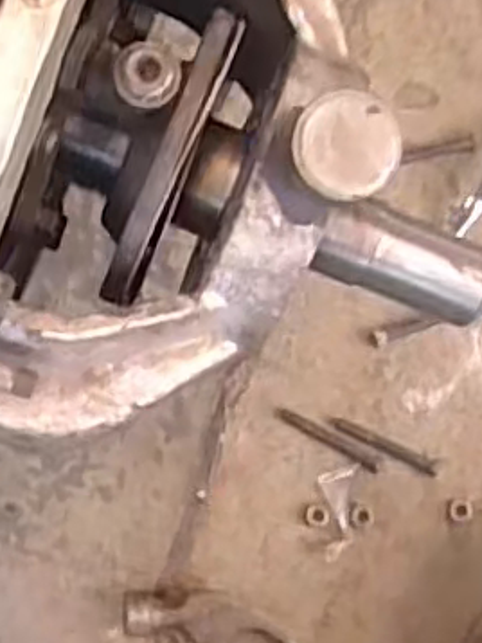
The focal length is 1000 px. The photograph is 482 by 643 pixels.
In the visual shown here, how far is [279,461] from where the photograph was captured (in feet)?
2.467

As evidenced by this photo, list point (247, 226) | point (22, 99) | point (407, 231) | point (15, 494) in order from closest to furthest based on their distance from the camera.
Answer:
point (22, 99) → point (247, 226) → point (407, 231) → point (15, 494)

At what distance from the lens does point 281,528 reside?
29.35 inches

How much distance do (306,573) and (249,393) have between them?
14.0 centimetres

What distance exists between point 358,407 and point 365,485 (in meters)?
0.059

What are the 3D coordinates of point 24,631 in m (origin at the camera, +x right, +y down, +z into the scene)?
(-0.155, 0.222, 0.695)

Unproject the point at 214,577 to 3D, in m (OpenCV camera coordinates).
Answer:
(-0.020, 0.189, 0.730)

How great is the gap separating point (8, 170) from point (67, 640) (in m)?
0.445

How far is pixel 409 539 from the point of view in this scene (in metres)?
0.763

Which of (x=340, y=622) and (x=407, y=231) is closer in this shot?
(x=407, y=231)

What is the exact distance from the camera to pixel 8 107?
0.351 meters

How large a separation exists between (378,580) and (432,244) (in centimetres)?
32.8

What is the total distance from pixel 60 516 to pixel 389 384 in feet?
0.887

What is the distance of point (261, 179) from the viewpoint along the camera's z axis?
1.463 feet

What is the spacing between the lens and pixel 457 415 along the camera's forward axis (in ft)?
2.586

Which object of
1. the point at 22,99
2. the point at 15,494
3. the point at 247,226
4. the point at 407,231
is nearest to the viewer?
the point at 22,99

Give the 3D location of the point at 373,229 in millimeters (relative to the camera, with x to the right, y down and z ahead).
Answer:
(66, -46, 518)

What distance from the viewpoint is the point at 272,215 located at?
1.475 ft

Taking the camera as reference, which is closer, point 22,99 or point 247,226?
point 22,99

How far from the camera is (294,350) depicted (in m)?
0.768

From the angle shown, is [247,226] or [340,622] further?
[340,622]

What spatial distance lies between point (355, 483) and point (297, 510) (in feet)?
0.162

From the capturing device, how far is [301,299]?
0.769m
